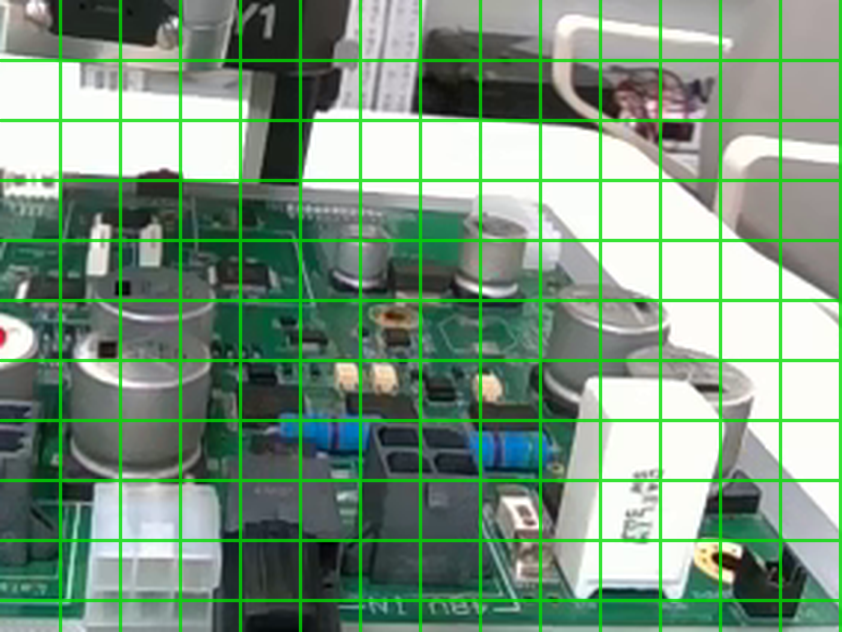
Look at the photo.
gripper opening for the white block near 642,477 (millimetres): 18
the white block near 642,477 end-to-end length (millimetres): 30
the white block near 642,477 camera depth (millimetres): 148
